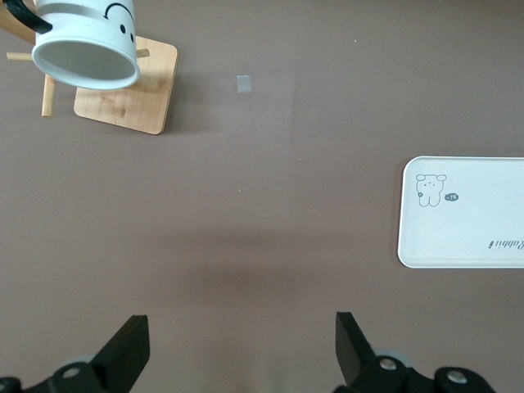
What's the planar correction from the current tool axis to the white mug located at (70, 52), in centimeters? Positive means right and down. -18.8, -19.8
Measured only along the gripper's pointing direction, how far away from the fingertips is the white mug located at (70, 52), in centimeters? 17.3
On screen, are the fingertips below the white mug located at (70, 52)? yes
